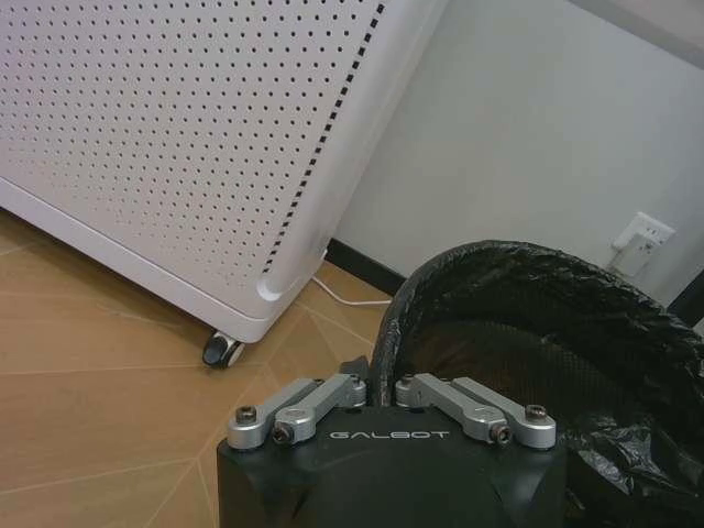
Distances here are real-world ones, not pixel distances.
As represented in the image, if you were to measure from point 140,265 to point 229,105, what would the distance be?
0.846 feet

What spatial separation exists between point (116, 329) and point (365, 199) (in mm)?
596

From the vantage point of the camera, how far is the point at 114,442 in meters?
0.47

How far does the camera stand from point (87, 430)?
1.521ft

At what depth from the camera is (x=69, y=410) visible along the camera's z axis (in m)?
0.47

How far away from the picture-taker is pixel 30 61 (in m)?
0.53

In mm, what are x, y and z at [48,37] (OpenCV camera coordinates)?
(-360, -277, 510)

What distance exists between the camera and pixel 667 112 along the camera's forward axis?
0.81m

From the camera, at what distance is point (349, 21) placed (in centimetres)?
43.4

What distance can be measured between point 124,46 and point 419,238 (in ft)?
2.25

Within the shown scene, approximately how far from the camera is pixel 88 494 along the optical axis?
0.41 meters

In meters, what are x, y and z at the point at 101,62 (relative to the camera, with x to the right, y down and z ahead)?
(-0.295, -0.245, 0.504)

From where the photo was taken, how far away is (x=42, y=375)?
492mm

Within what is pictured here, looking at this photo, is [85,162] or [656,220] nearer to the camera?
[85,162]

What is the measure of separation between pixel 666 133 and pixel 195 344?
3.060 feet

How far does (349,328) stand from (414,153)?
1.327ft

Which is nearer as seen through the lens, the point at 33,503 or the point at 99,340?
the point at 33,503

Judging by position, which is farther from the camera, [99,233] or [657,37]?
[657,37]

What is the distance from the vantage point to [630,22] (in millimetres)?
779

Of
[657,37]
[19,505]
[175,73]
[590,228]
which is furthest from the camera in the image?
[590,228]

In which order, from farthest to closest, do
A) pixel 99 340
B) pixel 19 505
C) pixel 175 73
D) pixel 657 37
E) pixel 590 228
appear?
1. pixel 590 228
2. pixel 657 37
3. pixel 99 340
4. pixel 175 73
5. pixel 19 505

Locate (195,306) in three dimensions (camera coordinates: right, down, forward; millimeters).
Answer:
(-218, 48, 598)

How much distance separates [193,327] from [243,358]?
9.2cm
